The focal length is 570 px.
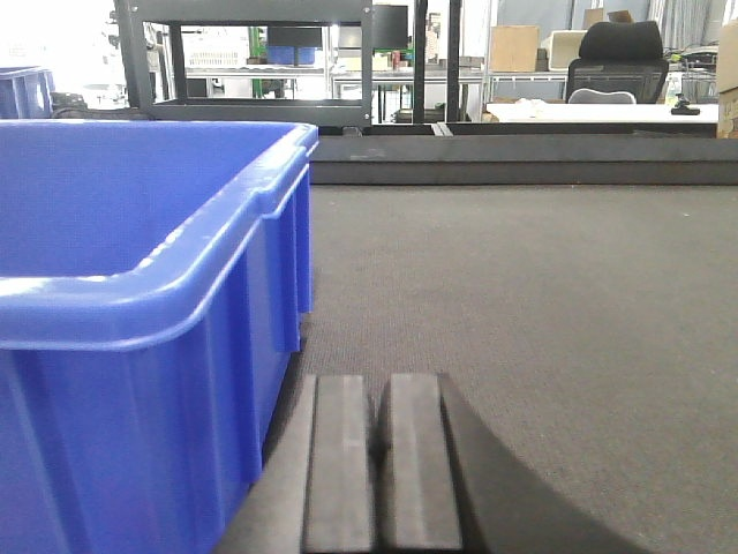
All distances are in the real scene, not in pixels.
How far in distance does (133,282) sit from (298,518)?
106 mm

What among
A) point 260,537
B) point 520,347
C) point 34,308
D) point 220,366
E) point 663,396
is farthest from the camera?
point 520,347

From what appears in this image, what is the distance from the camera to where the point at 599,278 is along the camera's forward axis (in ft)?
1.985

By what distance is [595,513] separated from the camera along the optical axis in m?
0.292

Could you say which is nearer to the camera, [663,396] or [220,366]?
[220,366]

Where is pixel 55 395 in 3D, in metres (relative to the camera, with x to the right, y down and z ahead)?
(-0.095, 0.042, 0.176)

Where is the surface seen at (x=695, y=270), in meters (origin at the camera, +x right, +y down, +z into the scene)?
(0.353, 0.013, 0.622)

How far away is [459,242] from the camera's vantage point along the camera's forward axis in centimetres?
71.9

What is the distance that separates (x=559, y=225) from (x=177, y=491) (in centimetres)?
67.5

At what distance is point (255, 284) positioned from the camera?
0.286m

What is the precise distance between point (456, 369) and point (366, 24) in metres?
1.424

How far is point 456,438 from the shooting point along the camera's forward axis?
9.1cm

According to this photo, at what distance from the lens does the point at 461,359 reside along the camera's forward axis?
17.80 inches

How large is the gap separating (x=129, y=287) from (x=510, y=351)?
36.1 centimetres

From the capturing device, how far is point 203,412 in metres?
0.211

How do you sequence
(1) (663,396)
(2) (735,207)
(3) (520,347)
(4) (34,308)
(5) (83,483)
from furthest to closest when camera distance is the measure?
(2) (735,207)
(3) (520,347)
(1) (663,396)
(5) (83,483)
(4) (34,308)

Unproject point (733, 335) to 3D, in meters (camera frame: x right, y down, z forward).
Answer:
(0.307, 0.065, 0.483)

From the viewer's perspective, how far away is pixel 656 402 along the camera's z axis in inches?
15.55

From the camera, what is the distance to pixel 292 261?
0.375 metres

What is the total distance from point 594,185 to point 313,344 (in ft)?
2.302

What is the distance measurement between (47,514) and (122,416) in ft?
0.165

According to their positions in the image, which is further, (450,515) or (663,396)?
(663,396)

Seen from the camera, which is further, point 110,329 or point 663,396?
point 663,396
